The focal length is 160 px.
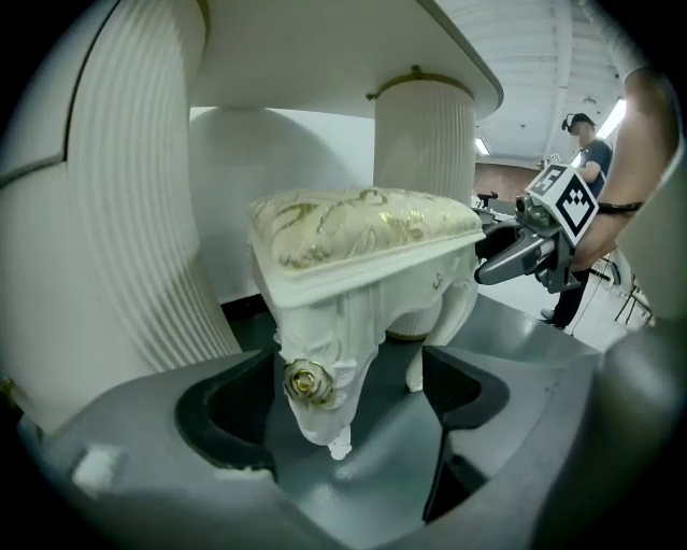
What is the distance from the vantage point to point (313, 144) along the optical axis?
51.2cm

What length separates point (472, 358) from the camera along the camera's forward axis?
75 millimetres

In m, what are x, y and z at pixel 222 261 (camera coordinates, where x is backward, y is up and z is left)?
(-0.500, 0.049, 0.432)

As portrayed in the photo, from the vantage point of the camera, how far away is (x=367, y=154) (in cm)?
65.3

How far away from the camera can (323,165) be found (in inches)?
22.40

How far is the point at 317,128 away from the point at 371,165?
12.32 inches

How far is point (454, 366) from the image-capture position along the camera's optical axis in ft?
0.242

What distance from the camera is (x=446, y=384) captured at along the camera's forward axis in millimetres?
79

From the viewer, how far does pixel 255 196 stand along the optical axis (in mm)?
482

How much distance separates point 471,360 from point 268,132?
0.702 metres

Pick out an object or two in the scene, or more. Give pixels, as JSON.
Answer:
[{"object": "white table", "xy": [323, 54]}, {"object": "white carved stool", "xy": [367, 231]}]

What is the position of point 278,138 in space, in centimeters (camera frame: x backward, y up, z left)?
(-43.8, 46.9, 22.3)

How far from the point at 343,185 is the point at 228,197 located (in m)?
0.447

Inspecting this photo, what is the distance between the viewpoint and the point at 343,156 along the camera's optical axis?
0.595 metres
